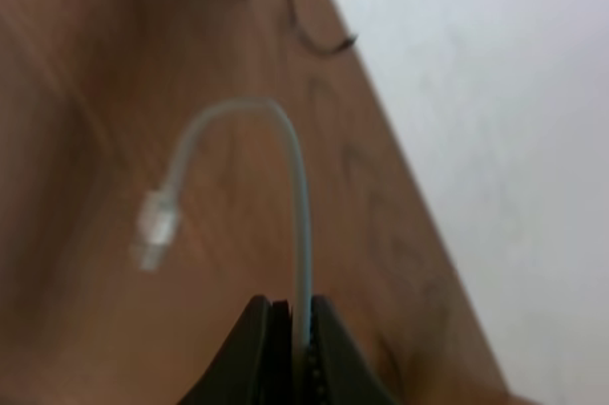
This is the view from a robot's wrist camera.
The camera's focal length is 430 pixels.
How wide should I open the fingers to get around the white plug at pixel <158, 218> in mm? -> 39 mm
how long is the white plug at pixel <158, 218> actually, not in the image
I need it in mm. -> 74 mm
